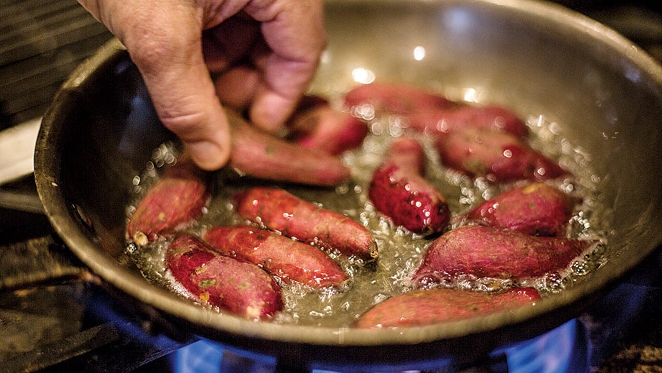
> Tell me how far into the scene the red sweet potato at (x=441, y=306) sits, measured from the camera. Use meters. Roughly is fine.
The depth is 0.37 m.
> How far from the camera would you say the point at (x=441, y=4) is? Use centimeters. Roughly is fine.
It's about 54 cm away.
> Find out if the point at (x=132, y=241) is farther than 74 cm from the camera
No
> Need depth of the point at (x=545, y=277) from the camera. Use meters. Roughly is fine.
Roughly 0.41 m from the viewpoint.
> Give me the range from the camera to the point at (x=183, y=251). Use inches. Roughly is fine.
16 in.
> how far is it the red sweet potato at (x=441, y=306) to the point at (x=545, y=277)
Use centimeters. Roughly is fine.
About 7 cm.
